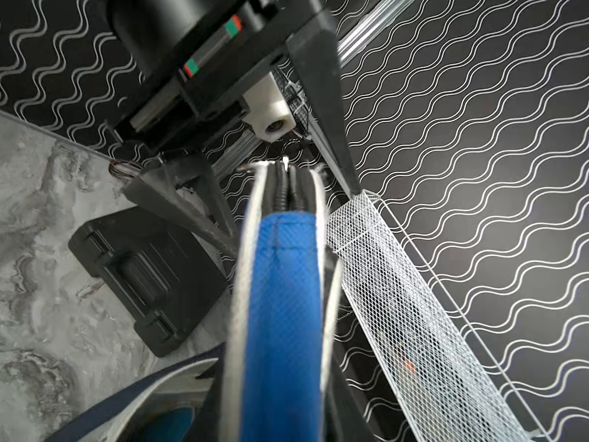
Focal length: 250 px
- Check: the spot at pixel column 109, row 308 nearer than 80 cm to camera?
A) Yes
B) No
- A)
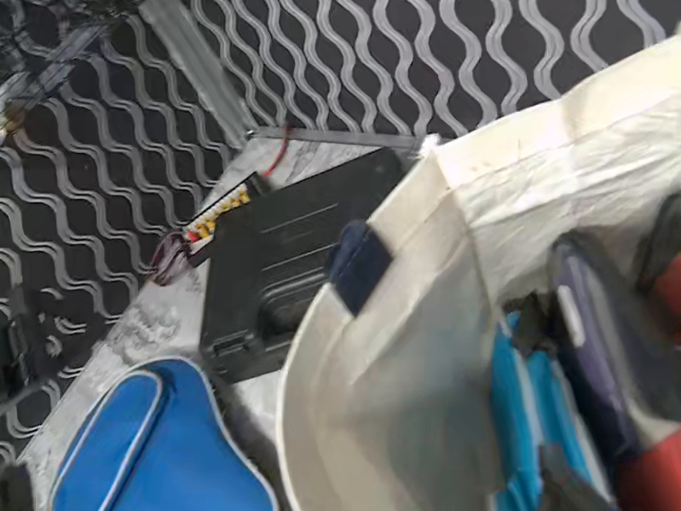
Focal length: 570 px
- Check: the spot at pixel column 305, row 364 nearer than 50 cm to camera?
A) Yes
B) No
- A)
